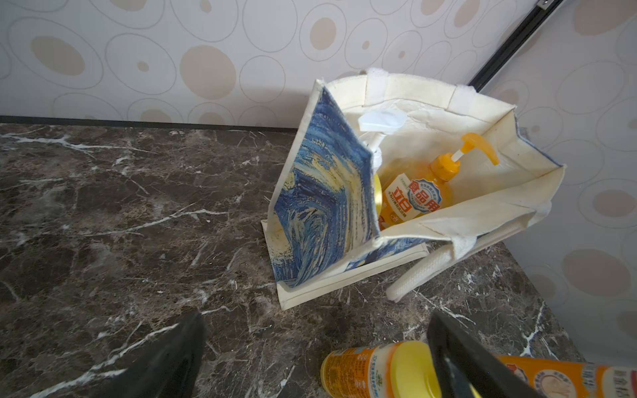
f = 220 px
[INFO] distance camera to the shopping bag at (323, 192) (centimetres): 24.5
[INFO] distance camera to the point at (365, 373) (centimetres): 21.9
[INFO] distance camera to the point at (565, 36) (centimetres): 53.9
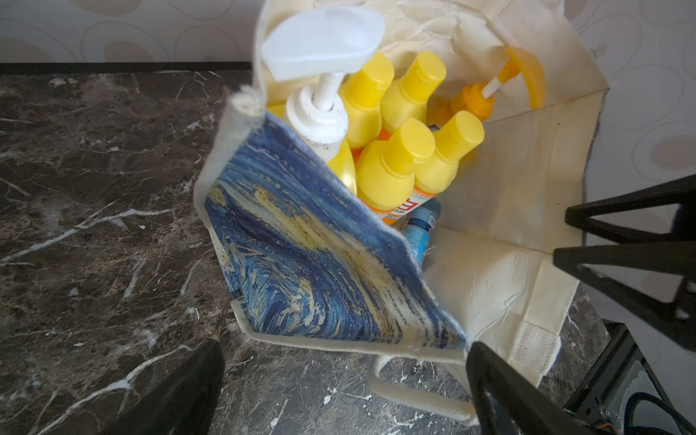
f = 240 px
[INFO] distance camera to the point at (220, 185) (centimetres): 12.9
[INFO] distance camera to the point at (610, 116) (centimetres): 49.4
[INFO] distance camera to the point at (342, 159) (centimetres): 15.4
